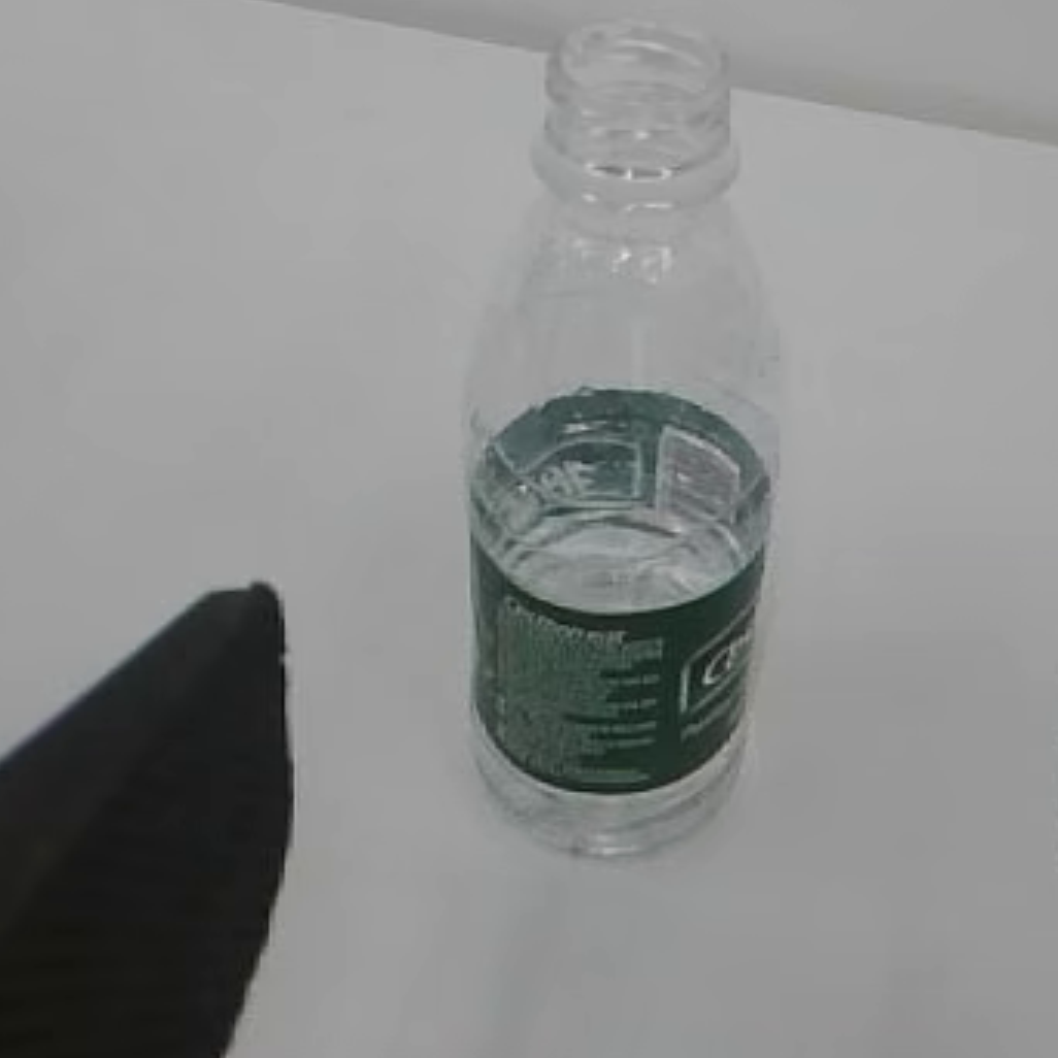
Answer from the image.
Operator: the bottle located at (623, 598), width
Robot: Around 5.7 cm across.
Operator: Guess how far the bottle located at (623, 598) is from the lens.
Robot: About 27.1 cm.
